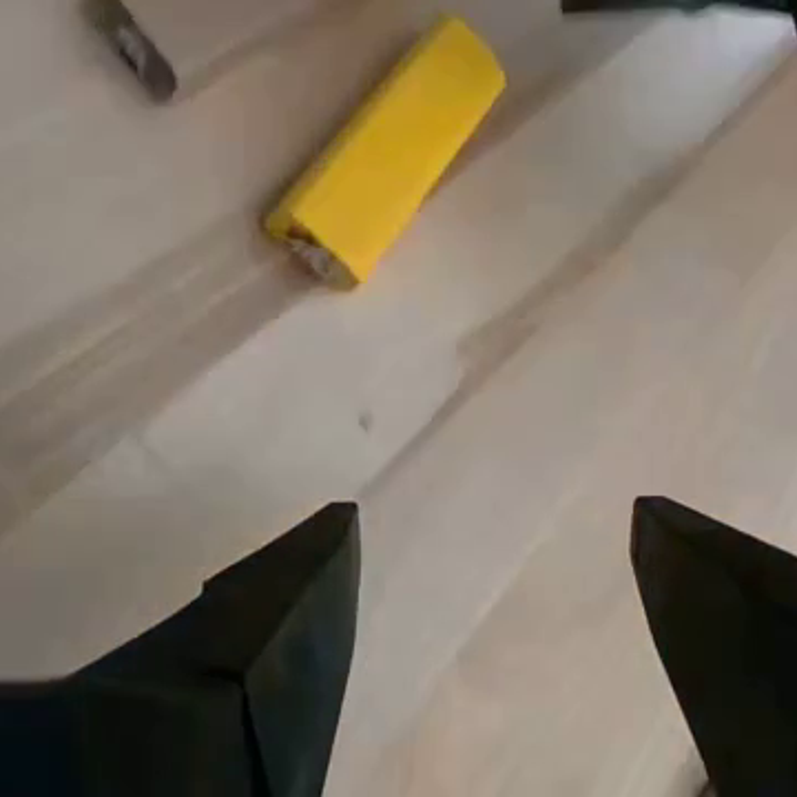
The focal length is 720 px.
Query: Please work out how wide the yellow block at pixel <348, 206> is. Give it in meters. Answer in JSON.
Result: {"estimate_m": 0.023}
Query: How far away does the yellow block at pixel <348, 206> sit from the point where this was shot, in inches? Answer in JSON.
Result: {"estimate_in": 6.3}
